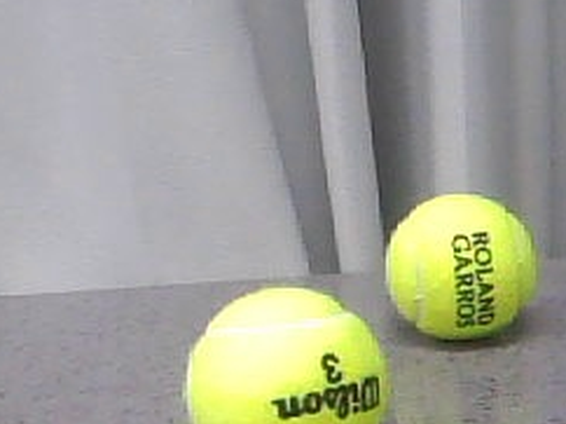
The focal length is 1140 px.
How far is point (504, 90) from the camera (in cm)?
65.7
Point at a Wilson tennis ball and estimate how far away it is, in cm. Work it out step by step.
Position in the image: (284, 380)
Edges: (185, 388), (387, 388)
Size in pixels = 387 - 185 = 202 px
True size ~ 6.6 cm
Distance = focal length * true size / size in pixels = 1140 * 6.6 / 202 = 37.2 cm
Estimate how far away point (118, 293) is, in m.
0.656
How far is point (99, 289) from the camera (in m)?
0.671
